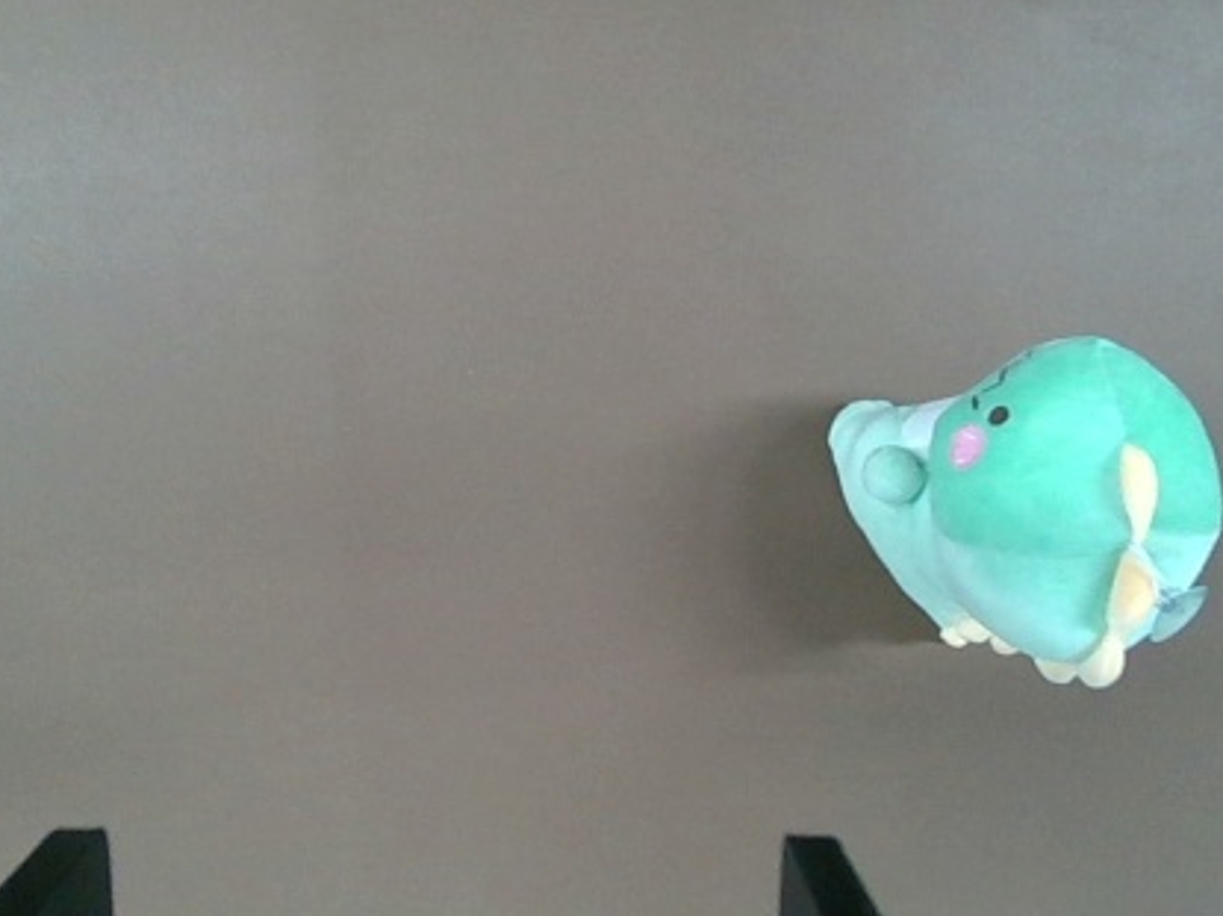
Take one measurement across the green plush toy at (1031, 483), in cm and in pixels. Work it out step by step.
Physical size ≈ 12.4 cm
Edge pixels: (997, 372), (1094, 684)
Size in the image = sqrt((1094 - 997)^2 + (684 - 372)^2) = 327 px
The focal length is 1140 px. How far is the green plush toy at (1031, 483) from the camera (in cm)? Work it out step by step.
Distance from the camera = focal length * physical size / size in the image = 1140 * 12.4 / 327 = 43.2 cm
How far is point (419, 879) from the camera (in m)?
0.614
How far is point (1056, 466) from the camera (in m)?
0.411
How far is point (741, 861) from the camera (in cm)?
61.3
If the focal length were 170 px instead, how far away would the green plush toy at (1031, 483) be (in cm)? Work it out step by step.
Distance from the camera = focal length * physical size / size in the image = 170 * 12.4 / 327 = 6.4 cm
